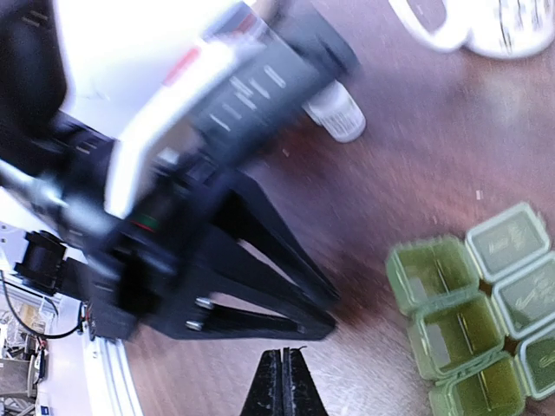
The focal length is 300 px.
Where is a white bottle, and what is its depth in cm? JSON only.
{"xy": [334, 110], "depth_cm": 19.0}
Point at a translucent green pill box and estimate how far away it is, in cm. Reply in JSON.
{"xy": [460, 327], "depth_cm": 11.3}
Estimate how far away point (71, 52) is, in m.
0.407
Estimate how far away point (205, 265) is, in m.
0.094
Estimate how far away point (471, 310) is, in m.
0.106
